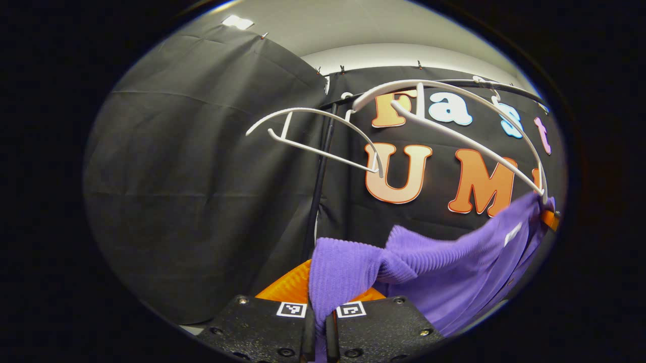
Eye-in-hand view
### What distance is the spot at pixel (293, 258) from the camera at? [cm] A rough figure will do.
Roughly 81 cm

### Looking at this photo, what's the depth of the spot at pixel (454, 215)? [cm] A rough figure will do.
Roughly 50 cm

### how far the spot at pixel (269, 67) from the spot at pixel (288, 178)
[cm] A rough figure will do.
Roughly 72 cm

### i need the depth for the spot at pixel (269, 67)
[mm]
Roughly 619 mm

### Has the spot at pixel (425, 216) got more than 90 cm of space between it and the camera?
Nope

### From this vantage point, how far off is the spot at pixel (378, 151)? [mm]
Roughly 770 mm

